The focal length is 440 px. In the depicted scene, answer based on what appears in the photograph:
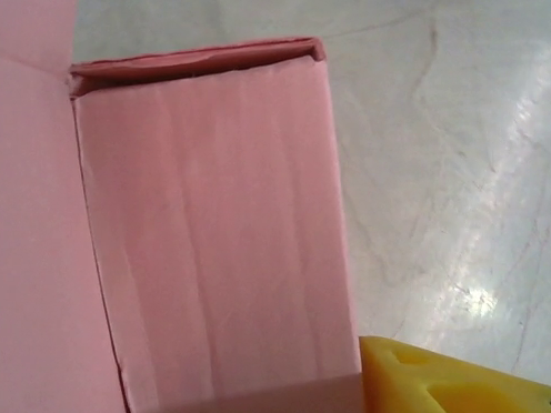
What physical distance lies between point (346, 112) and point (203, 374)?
119 millimetres

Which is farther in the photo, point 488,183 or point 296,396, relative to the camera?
point 488,183

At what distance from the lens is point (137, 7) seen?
157 millimetres

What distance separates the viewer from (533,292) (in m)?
0.180

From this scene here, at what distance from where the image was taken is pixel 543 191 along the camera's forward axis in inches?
6.81

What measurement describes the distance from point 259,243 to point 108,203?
2.5cm

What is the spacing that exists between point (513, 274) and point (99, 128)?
17.0 centimetres

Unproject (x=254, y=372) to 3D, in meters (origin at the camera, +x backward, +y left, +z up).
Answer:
(-0.074, 0.004, -0.028)

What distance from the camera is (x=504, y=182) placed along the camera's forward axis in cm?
17.2

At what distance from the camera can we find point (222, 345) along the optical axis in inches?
2.86

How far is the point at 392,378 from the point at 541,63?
144mm

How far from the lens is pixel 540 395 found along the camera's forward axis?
6.9 cm

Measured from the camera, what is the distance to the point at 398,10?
0.160 metres

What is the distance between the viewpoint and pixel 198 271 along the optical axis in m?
0.070

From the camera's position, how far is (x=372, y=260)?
0.176m

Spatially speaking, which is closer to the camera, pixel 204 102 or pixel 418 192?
pixel 204 102

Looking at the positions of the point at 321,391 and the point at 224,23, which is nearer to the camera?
the point at 321,391

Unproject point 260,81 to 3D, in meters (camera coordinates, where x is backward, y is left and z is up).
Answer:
(-0.068, 0.002, 0.020)

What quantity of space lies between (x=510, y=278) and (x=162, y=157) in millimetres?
161

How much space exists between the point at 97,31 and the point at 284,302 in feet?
0.451

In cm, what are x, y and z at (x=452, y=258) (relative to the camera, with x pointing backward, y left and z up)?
(-17.7, -7.0, -2.0)
